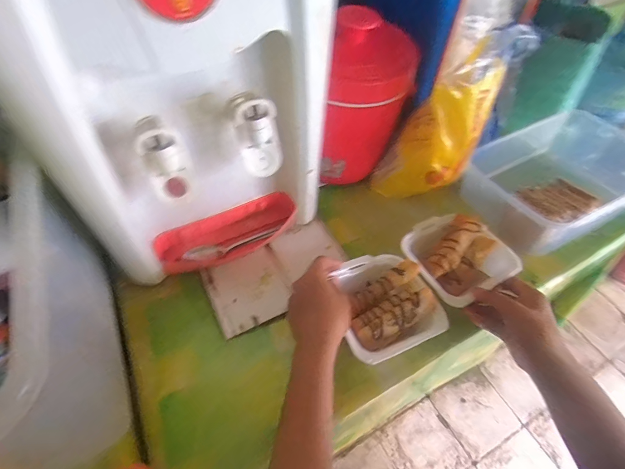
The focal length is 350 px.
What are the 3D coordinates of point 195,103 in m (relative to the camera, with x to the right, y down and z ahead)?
(-0.128, -0.143, 0.377)

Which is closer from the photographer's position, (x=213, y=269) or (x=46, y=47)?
(x=46, y=47)

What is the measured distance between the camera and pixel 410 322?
432 millimetres

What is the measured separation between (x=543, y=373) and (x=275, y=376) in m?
0.311

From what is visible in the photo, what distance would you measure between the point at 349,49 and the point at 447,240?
0.983 ft

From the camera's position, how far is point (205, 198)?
476 millimetres

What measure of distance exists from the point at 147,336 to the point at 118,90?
0.295m

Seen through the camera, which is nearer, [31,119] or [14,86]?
[14,86]

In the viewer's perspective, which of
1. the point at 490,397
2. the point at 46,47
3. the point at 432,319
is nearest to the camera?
the point at 46,47

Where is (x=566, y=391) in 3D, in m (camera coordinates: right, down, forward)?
(0.281, 0.173, 0.383)

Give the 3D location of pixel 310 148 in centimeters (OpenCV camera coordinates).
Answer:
(-0.2, -11.3, 45.5)

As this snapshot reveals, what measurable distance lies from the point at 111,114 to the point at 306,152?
0.723ft

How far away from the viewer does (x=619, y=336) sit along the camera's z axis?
1.231 meters

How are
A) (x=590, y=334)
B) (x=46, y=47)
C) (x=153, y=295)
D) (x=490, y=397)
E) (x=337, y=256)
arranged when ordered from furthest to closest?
(x=590, y=334) > (x=490, y=397) > (x=337, y=256) > (x=153, y=295) > (x=46, y=47)

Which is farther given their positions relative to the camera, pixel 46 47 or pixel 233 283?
pixel 233 283

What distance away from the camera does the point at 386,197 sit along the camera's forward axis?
0.628 m

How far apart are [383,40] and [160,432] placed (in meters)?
0.559

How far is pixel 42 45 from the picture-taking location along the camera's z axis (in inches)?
9.39

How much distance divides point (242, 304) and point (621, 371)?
1.363 metres

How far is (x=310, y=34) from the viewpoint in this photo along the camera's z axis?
1.085 feet

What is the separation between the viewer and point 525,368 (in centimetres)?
41.1

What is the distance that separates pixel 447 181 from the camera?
54.7 centimetres

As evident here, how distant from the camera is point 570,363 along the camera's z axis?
38.1 centimetres
